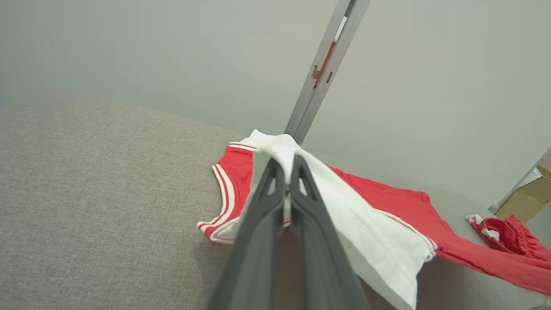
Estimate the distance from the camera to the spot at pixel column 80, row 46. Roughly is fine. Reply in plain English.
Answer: Its depth is about 27 in.
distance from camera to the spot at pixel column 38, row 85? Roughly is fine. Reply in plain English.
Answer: Its depth is about 28 in.
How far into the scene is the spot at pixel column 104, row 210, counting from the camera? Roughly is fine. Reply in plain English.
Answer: I'd estimate 10 in.
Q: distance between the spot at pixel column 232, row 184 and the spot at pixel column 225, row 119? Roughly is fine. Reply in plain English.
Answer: 20 in or so.
